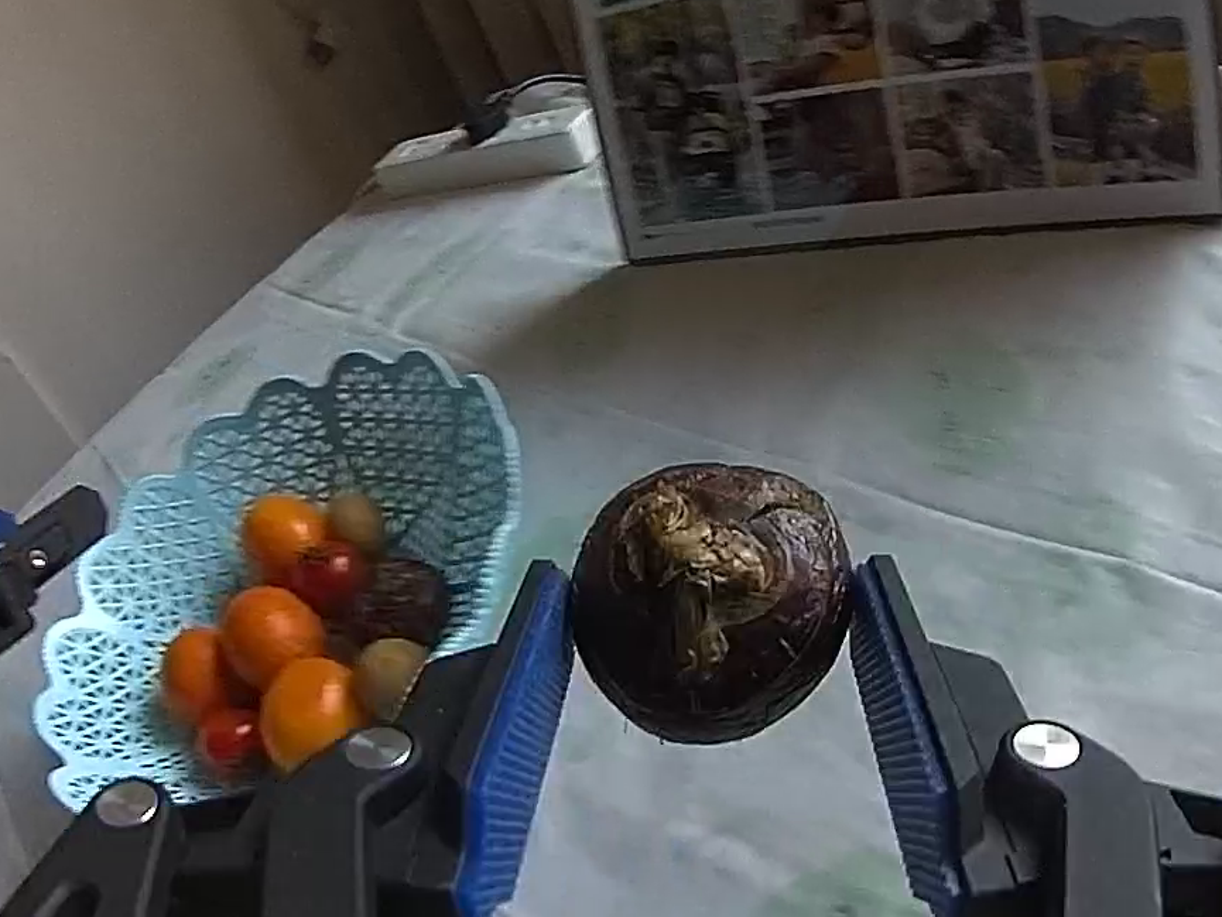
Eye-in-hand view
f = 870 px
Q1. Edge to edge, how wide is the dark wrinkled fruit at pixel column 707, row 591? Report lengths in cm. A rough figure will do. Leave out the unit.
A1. 4

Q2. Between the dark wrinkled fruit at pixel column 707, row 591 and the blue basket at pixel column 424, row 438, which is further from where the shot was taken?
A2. blue basket

